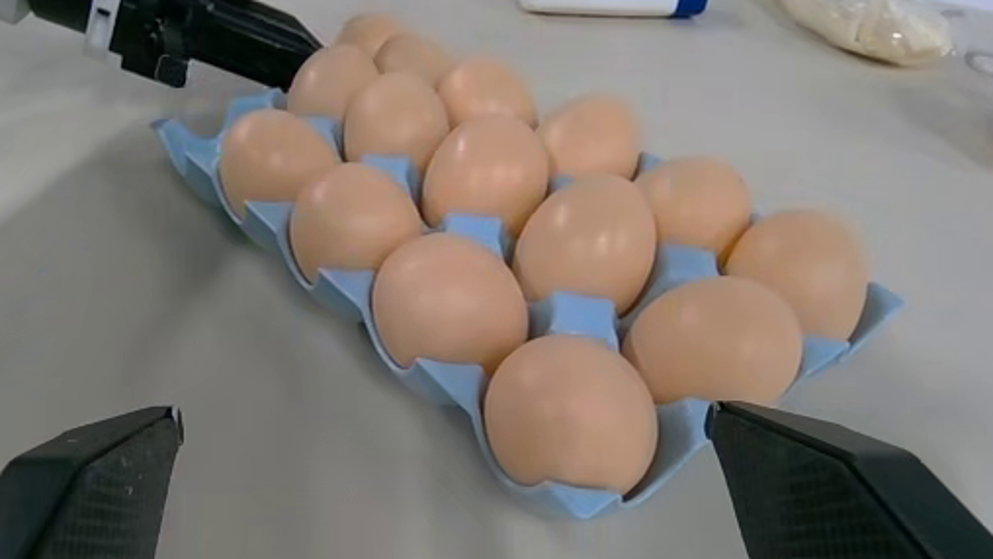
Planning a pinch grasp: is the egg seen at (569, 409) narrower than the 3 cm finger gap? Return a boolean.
False
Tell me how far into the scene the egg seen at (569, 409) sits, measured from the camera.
0.186 m.
